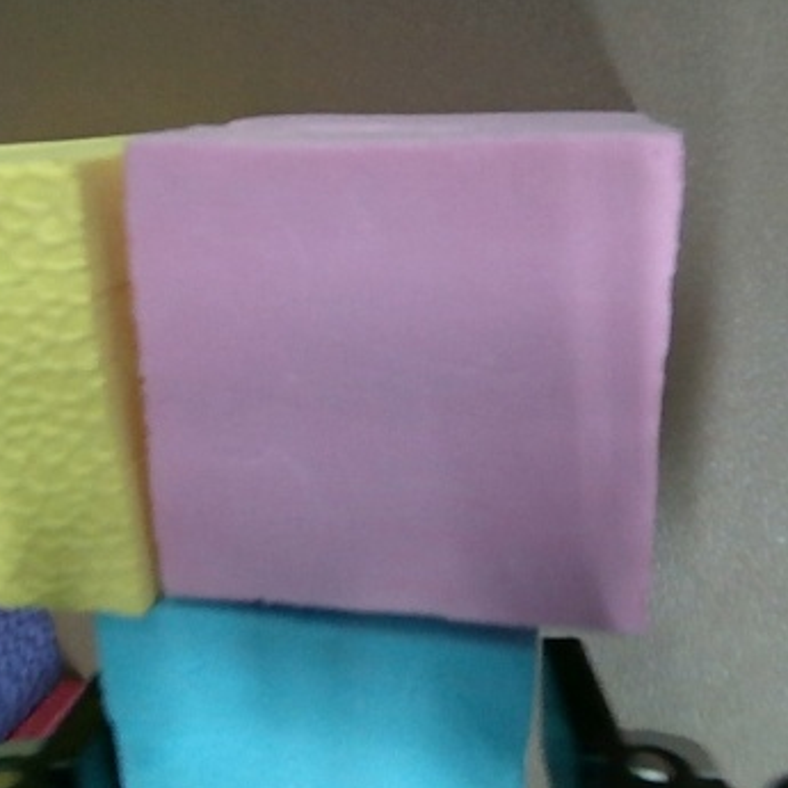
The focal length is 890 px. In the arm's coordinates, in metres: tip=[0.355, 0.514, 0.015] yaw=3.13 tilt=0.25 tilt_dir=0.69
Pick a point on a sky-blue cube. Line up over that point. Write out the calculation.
Sky-blue cube: pixel (318, 754)
Going straight down, the gripper lands at: (349, 667)
Offset right in the image ~ 0.006 m (as if seen from straight overhead; perspective puts the point's pixel left of the landing spot)
Offset up in the image ~ 0.017 m (as if seen from straight overhead; perspective puts the point's pixel below the landing spot)
Image right, in the arm's axes = (cos(yaw), sin(yaw)) = (cos(3.13), sin(3.13)) = (-1.000, 0.012)
Image up, in the arm's axes = (-sin(yaw), cos(yaw)) = (-0.012, -1.000)
Move = offset right * image right + offset up * image up = 0.006 * (-1.000, 0.012) + 0.017 * (-0.012, -1.000) = (-0.006, -0.017) m
Goal = tip + move = (0.355, 0.514) + (-0.006, -0.017) = (0.349, 0.497) m
Length of the move = sqrt((-0.006)**2 + (-0.017)**2) = 0.018 m
Lined up before moving (within 0.02 m)? 0.018 < 0.02, so yes
